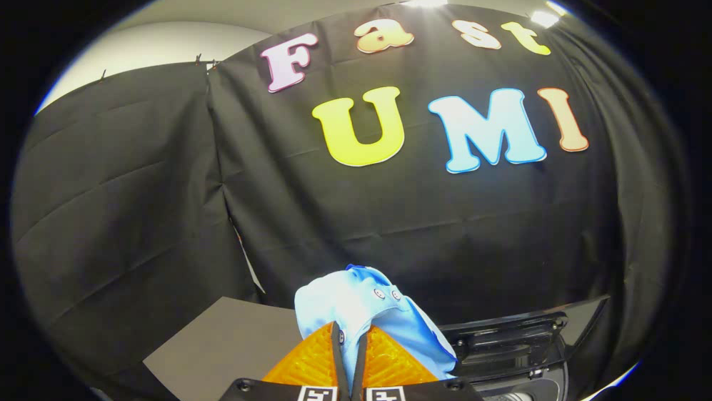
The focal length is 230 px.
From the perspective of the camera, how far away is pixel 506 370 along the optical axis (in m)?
0.227

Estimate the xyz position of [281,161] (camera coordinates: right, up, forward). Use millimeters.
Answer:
(-290, 182, 873)

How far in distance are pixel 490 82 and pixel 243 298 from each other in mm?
1405

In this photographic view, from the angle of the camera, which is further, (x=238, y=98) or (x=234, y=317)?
(x=238, y=98)

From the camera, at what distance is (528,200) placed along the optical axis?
2.093ft

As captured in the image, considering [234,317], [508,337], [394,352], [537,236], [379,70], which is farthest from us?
[379,70]

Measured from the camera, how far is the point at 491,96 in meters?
0.620

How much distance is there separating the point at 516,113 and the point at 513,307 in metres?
0.850

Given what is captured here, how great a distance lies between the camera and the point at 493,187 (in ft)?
2.214

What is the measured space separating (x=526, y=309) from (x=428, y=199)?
701 millimetres

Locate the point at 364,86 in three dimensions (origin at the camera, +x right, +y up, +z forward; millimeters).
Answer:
(32, 484, 768)

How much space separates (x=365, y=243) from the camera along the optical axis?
85.1 centimetres

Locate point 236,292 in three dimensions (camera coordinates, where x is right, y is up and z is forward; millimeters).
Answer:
(-529, -447, 855)

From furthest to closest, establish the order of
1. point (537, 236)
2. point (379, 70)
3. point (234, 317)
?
point (379, 70)
point (537, 236)
point (234, 317)

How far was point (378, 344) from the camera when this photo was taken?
0.095m

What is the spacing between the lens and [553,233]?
0.619 meters

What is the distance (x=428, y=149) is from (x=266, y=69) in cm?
79.2

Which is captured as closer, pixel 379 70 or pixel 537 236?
pixel 537 236

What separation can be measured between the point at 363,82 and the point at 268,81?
0.409 m

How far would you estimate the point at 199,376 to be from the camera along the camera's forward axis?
0.190 metres

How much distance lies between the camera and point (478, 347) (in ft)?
0.730

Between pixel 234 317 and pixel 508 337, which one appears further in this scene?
pixel 234 317

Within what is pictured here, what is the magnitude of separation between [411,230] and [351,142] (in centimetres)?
41.1
